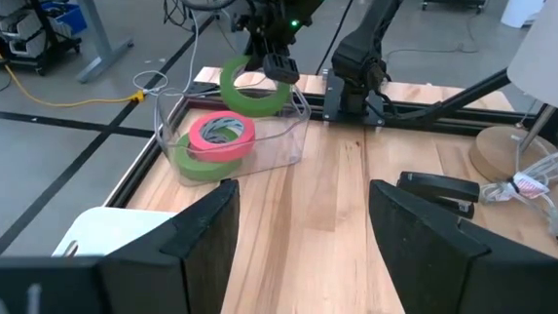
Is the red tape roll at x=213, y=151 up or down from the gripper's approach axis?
In gripper coordinates, pointing straight at the red tape roll at x=213, y=151 requires the gripper to move down.
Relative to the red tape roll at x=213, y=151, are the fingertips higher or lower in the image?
In the image, the fingertips appear lower than the red tape roll at x=213, y=151.
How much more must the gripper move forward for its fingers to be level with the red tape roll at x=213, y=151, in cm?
The fingertips would draw level with the red tape roll at x=213, y=151 after a forward move of 38.7 centimeters.
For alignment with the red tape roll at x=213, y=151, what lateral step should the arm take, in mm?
The arm's lateral step to align the jaws with the red tape roll at x=213, y=151 is 118 millimeters to the left.
